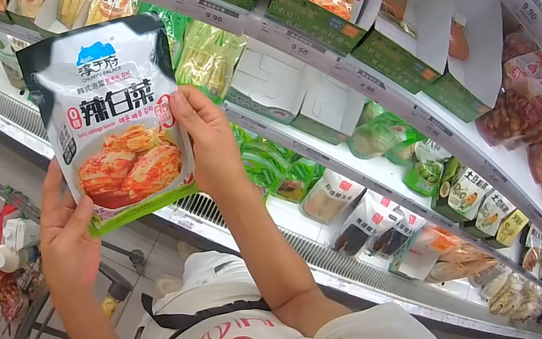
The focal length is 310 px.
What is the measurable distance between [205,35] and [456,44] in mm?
568

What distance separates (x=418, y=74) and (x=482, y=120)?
0.685 feet

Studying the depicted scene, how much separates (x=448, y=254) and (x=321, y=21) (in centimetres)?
107.3

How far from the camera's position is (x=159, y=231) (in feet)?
4.501

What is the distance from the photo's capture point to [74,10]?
23.36 inches

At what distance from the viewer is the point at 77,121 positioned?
23.1 centimetres

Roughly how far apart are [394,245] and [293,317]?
89.0 cm

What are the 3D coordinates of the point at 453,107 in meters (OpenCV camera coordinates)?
(0.339, -0.101, 0.481)

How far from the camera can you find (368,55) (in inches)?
16.61

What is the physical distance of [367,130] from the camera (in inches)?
26.76

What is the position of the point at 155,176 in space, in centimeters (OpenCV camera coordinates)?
(-11.9, 0.8, 30.5)

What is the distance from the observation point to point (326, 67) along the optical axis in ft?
1.454

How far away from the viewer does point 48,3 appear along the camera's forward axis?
1.847ft

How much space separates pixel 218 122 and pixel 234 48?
16.87 inches

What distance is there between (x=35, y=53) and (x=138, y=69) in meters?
0.098

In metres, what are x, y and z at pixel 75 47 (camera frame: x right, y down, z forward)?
(-0.166, -0.107, 0.213)

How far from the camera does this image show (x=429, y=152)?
785 millimetres

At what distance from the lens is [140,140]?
27.7cm
